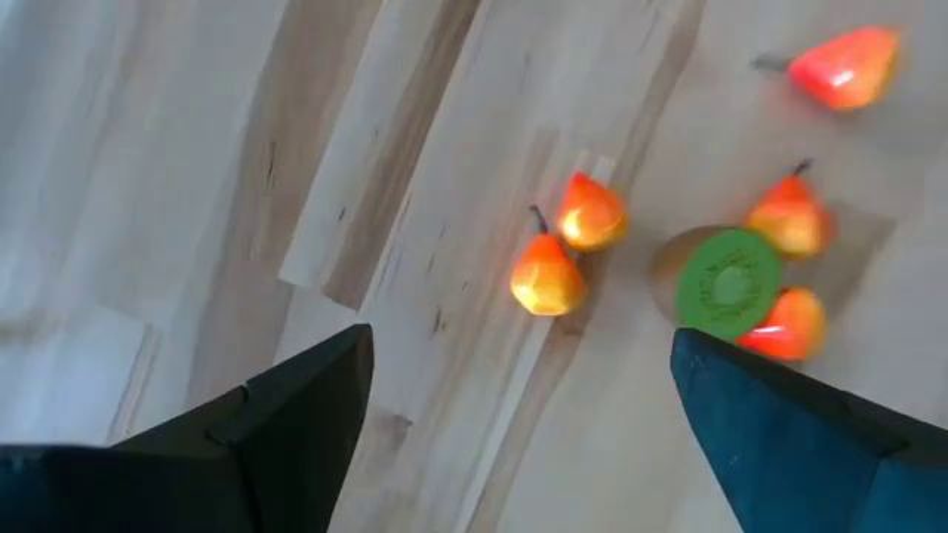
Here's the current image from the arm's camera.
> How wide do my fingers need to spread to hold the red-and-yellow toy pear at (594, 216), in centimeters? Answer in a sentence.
The red-and-yellow toy pear at (594, 216) measures 2.8cm across.
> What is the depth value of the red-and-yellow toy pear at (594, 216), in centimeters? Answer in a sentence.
The camera is separated from the red-and-yellow toy pear at (594, 216) by 19.7cm.
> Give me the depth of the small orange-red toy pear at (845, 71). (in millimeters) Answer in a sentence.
From where the picture was taken, the small orange-red toy pear at (845, 71) is about 191mm away.
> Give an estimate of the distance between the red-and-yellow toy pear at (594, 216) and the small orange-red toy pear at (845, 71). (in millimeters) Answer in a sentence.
The real-world distance between the red-and-yellow toy pear at (594, 216) and the small orange-red toy pear at (845, 71) is approximately 116mm.
